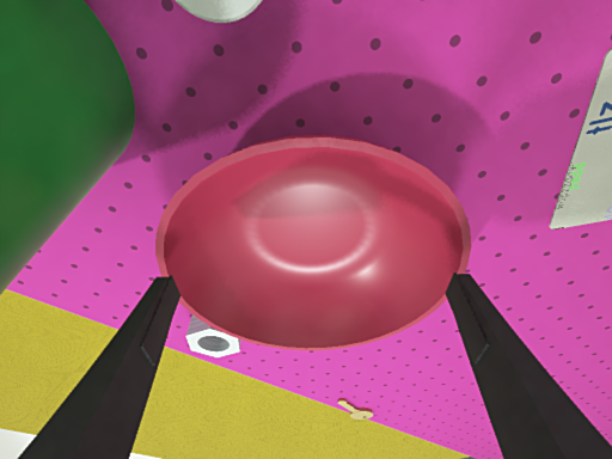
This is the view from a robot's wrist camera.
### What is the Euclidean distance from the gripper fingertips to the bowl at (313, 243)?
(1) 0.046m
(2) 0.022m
(1)

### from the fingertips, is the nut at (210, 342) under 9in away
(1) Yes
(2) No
(1)

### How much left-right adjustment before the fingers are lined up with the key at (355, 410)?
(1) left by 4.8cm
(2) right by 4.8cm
(2)

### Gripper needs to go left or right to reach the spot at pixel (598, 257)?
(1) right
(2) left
(1)

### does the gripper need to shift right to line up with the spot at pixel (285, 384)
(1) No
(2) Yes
(1)

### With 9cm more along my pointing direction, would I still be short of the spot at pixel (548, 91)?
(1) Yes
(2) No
(2)

